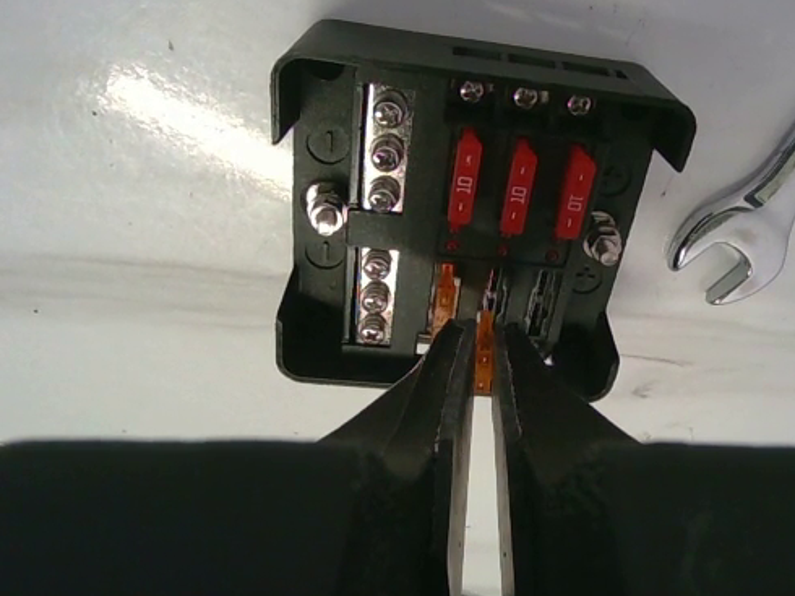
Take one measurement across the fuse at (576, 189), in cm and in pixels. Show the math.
Physical span: about 2.0 cm
Edges: (566, 239), (584, 150)
Span in the image = sqrt((584 - 566)^2 + (239 - 150)^2) = 91 px
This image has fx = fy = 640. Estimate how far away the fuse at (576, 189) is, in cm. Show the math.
Distance from the camera = focal length * physical span / span in the image = 640 * 2.0 / 91 = 14.1 cm
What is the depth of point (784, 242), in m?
0.186
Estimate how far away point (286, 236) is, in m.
0.180
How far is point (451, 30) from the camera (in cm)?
15.4
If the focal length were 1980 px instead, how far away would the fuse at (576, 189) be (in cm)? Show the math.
Distance from the camera = focal length * physical span / span in the image = 1980 * 2.0 / 91 = 43.5 cm
